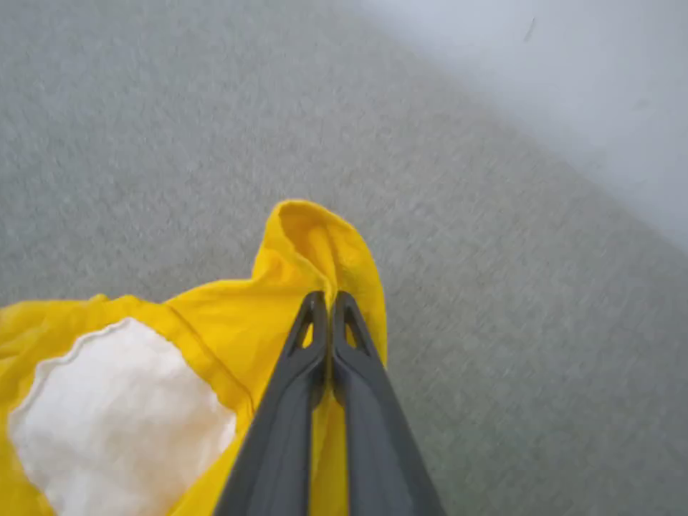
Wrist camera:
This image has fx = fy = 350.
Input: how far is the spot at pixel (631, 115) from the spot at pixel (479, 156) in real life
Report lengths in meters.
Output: approx. 0.159 m
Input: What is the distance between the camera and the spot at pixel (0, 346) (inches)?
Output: approx. 4.8 in
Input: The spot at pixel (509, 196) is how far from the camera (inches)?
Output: approx. 8.6 in
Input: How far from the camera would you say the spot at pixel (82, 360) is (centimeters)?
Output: approx. 10.6 cm
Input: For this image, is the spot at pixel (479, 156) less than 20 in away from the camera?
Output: yep
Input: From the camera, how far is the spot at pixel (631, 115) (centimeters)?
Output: approx. 28.3 cm
